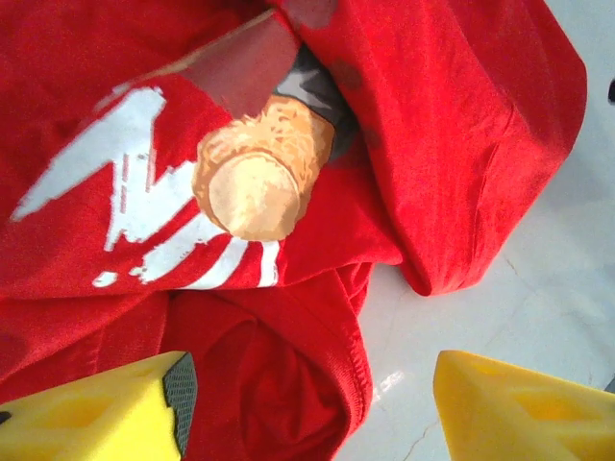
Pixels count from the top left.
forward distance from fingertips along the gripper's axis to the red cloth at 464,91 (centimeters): 14.2
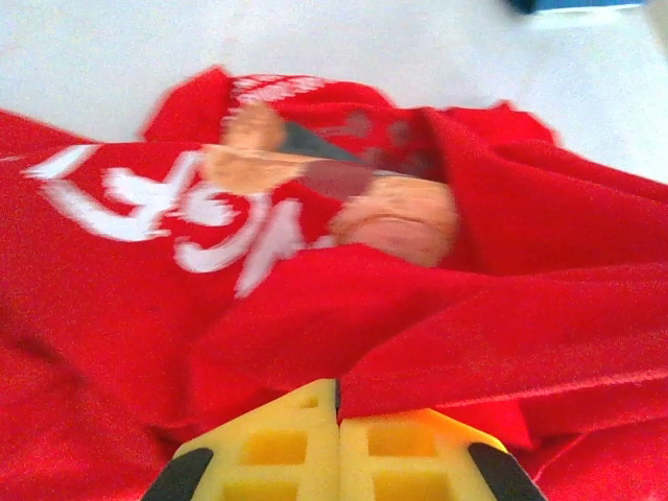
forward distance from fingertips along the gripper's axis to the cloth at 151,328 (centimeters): 8.7
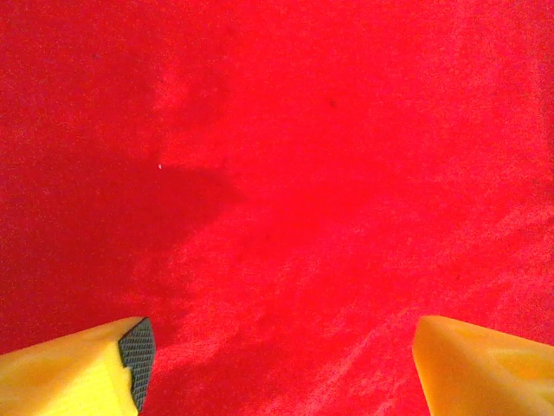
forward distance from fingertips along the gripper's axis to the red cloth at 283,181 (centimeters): 7.5
